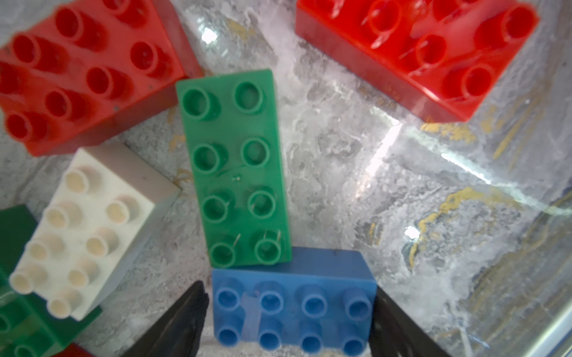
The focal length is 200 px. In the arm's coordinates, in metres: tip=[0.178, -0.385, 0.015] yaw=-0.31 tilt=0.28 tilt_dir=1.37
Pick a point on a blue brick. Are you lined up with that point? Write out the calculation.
Blue brick: at (302, 303)
Spot straight below the gripper: (284, 288)
Error right in the picture ≈ 0.007 m
Error up in the picture ≈ 0.011 m (as if seen from straight overhead; perspective puts the point's pixel below the landing spot)
Picture right, in the arm's axes = (cos(yaw), sin(yaw)) = (cos(-0.31), sin(-0.31)) = (0.952, -0.305)
Picture up, in the arm's axes = (-sin(yaw), cos(yaw)) = (0.305, 0.952)
Move = error right × picture right + error up × picture up = 0.007 × (0.952, -0.305) + 0.011 × (0.305, 0.952) = (0.010, 0.008) m
Goal = tip + move = (0.178, -0.385) + (0.010, 0.008) = (0.188, -0.377) m
Distance to move = √(0.010² + 0.008²) = 0.013 m
Lined up (within 0.02 m)? 0.013 < 0.02, so yes
